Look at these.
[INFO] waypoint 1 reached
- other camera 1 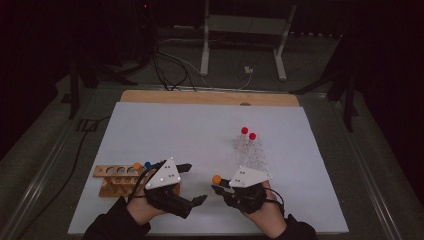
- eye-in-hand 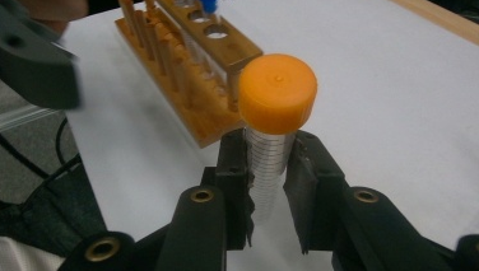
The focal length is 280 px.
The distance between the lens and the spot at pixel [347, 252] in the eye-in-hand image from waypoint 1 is seven centimetres.
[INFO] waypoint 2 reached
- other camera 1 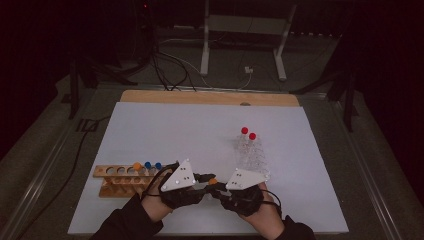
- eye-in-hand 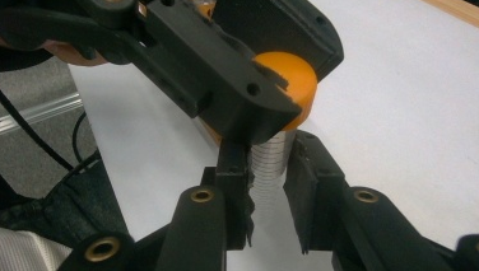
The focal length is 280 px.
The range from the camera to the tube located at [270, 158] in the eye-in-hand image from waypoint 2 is nine centimetres.
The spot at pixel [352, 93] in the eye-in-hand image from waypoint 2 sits thirty-one centimetres from the camera.
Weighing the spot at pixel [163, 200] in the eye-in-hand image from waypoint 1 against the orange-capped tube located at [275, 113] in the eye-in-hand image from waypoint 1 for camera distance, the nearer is the orange-capped tube located at [275, 113] in the eye-in-hand image from waypoint 1.
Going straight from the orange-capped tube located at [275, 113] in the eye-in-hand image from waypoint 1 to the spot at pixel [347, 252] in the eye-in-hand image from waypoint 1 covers four centimetres.
